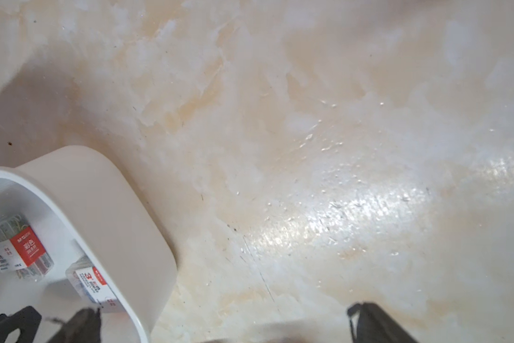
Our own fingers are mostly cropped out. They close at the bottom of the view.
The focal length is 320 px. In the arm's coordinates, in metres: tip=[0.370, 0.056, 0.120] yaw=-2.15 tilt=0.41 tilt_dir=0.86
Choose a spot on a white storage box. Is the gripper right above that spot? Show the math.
White storage box: at (76, 199)
Spot straight below the gripper: (299, 171)
Error right in the image ~ -0.129 m
Error up in the image ~ -0.021 m
Image right, in the arm's axes = (cos(yaw), sin(yaw)) = (cos(-2.15), sin(-2.15)) = (-0.547, -0.837)
Image up, in the arm's axes = (-sin(yaw), cos(yaw)) = (0.837, -0.547)
Move = error right * image right + error up * image up = -0.129 * (-0.547, -0.837) + (-0.021) * (0.837, -0.547) = (0.053, 0.119) m
Goal = tip + move = (0.370, 0.056) + (0.053, 0.119) = (0.423, 0.175) m
Length of the move = sqrt(0.053**2 + 0.119**2) = 0.130 m
Lined up (within 0.02 m)? 0.130 >= 0.02, so no
